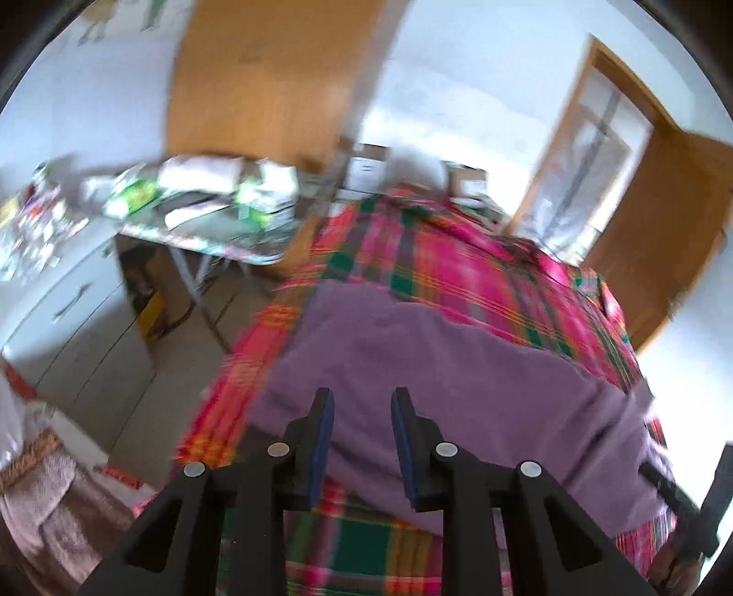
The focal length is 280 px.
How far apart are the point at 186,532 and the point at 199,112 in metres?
1.296

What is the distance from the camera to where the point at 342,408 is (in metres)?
0.170

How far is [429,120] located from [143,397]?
5.687 ft

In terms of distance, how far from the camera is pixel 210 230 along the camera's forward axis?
503 millimetres

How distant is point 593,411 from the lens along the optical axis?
0.214 meters

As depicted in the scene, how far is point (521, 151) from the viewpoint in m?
1.123

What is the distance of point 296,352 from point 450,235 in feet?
1.350

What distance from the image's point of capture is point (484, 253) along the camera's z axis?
0.488 metres

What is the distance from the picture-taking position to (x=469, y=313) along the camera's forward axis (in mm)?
331

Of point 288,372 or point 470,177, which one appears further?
point 470,177

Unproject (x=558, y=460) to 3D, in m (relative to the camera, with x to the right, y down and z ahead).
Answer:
(0.177, 0.125, 0.185)

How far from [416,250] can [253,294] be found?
90.1cm

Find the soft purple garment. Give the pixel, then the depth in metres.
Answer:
(440, 381), 0.201 metres

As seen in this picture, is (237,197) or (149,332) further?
(149,332)

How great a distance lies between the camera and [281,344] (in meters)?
0.217

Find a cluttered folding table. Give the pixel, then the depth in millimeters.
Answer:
(206,216), 541 millimeters

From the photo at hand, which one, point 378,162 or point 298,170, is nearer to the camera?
point 298,170

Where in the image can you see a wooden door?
(674, 229)

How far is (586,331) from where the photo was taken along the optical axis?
1.412 ft

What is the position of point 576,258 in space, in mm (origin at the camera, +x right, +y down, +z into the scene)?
(1662, -498, 1683)
